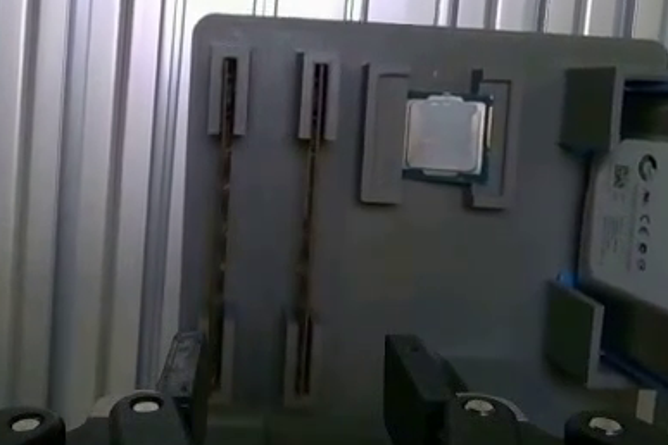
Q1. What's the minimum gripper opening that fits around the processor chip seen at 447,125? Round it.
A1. About 3 cm across.

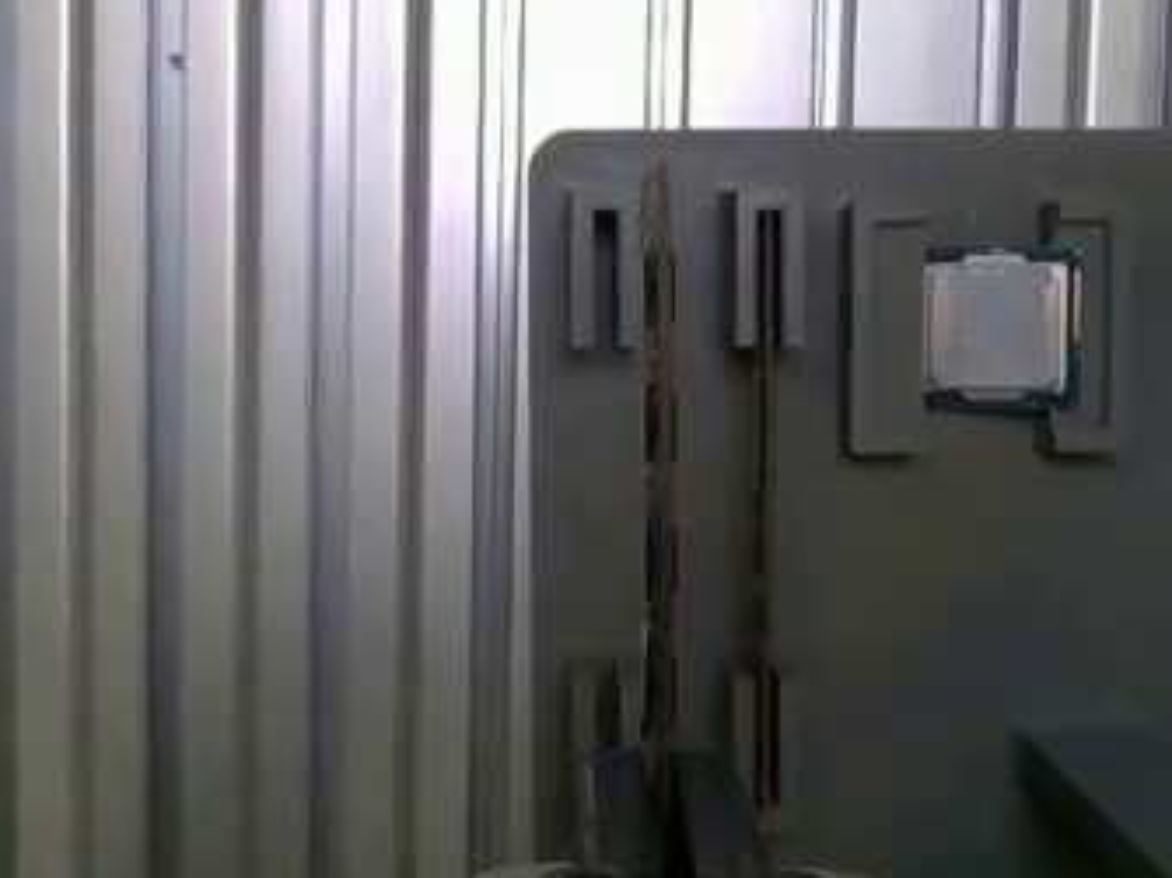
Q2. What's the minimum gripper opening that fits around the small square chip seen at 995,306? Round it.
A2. About 3 cm across.

